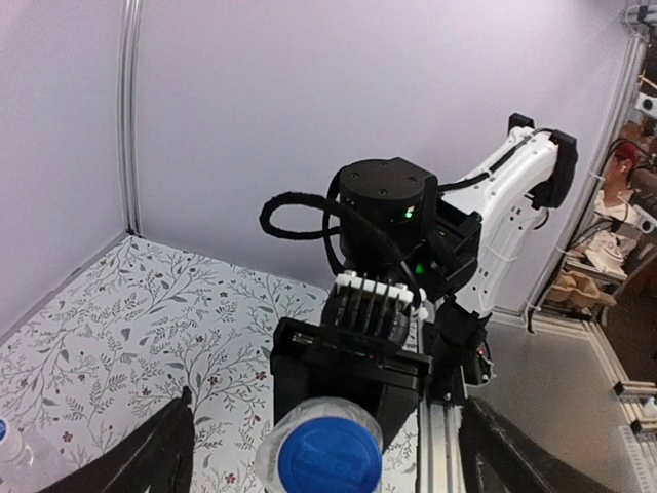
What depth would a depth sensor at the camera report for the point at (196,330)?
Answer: Roughly 57.2 centimetres from the viewpoint.
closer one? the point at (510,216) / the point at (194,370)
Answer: I'd say the point at (510,216).
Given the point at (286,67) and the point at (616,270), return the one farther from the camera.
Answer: The point at (616,270) is further away.
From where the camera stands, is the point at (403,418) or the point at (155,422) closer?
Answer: Going with the point at (155,422).
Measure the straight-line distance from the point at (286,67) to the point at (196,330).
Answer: Just about 50.8 centimetres.
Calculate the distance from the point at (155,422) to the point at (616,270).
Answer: Close to 146.3 centimetres.
